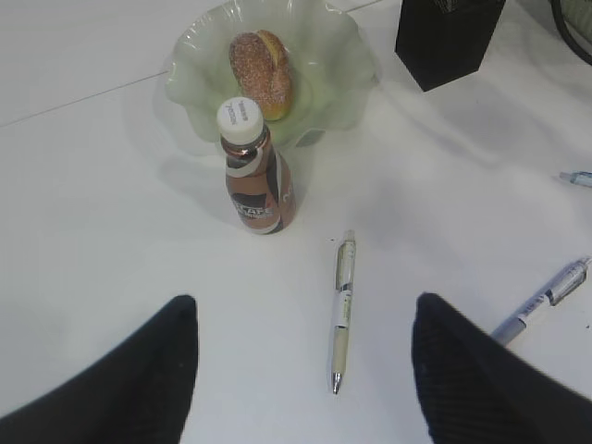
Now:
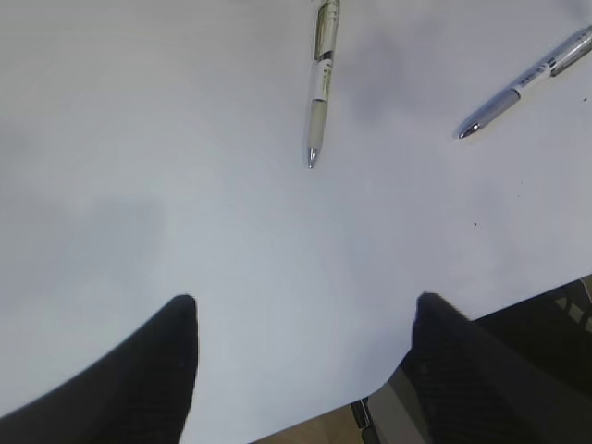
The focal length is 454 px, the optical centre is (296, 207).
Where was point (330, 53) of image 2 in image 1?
[349, 284]
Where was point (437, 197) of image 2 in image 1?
hidden
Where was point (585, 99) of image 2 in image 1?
[587, 326]
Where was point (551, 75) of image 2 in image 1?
[551, 304]
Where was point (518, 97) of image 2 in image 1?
[524, 326]
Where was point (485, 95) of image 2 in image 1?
[493, 323]
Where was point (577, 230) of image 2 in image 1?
out of view
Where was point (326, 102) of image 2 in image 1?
[347, 329]
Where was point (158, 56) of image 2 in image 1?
[201, 288]
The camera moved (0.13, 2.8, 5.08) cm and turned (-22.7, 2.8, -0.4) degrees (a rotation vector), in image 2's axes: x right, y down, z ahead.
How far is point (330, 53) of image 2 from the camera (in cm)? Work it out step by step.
Match in image 1: (349, 284)
Lens distortion: small
Without the rotation = (349, 284) rotated by (22.7, -2.8, 0.4) degrees = (327, 102)
Parallax in y = 102 − 53 = 49 px
Pixels from centre = 102 − 207 = -105 px
Depth = (focal length × move down − pixels from centre × move ahead) / parallax = (454 × 2.8 − (-105) × 5.08) / 49 = (1271.2 − (-533.4)) / 49 = 1804.6 / 49 = 36.8 cm
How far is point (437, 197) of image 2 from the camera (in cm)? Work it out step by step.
Match in image 1: hidden, so can't triangulate
Depth by eye ≈ 36.3 cm
